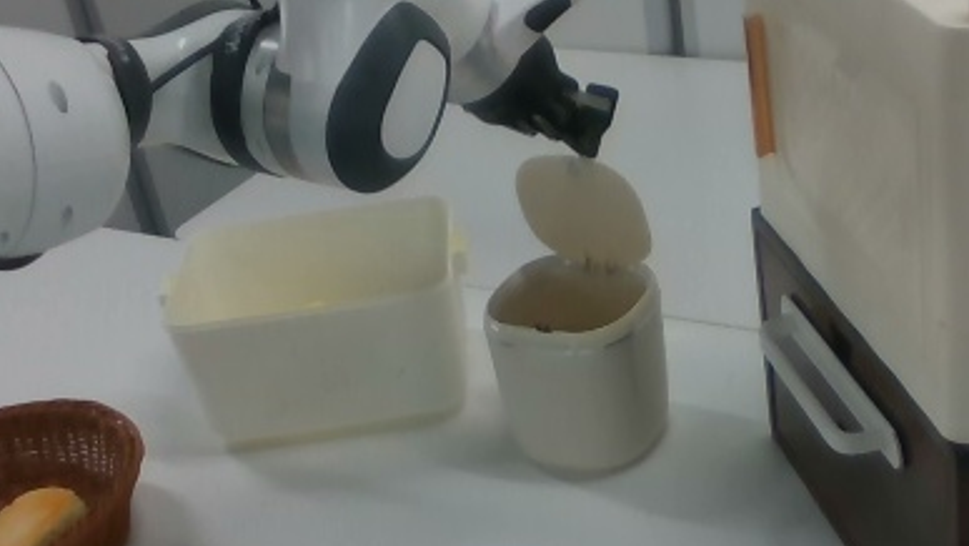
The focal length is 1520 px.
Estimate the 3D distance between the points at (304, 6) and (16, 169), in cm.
23.9
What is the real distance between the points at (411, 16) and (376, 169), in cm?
9.0
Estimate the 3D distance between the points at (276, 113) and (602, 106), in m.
0.266
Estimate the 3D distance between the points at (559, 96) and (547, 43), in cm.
3.7
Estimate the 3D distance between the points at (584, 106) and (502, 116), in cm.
6.6
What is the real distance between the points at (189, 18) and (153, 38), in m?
0.032
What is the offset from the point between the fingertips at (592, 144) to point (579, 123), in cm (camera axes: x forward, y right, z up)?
-5.5, -0.8, 0.6
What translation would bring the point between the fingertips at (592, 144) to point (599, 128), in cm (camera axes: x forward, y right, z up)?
-8.5, 0.7, -0.4
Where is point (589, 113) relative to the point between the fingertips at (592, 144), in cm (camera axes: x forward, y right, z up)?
-9.7, 0.0, 0.5
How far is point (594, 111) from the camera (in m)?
1.070
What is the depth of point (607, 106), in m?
1.065
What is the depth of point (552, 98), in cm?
105.1
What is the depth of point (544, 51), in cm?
102.7
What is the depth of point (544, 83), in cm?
103.2
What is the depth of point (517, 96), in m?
1.021
